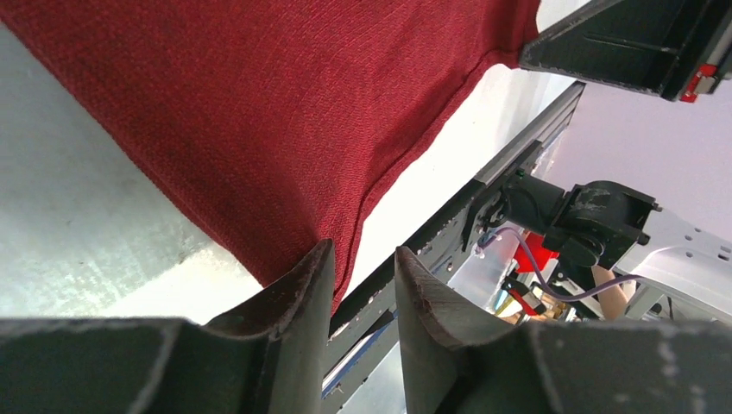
The depth at the surface at (32, 78) is 0.079 metres.
Relative to the camera, the surface at (305, 366) sits at a depth of 0.078 metres.
Comparing the surface at (98, 81) and the surface at (425, 166), the more distant object is the surface at (425, 166).
In the real scene, the surface at (98, 81) and the surface at (32, 78) are separated by 0.012 metres, point to point.
In camera coordinates, the surface at (631, 218) has a depth of 0.380 metres.
In this photo, of the surface at (394, 317) and the surface at (409, 272), the more distant one is the surface at (394, 317).
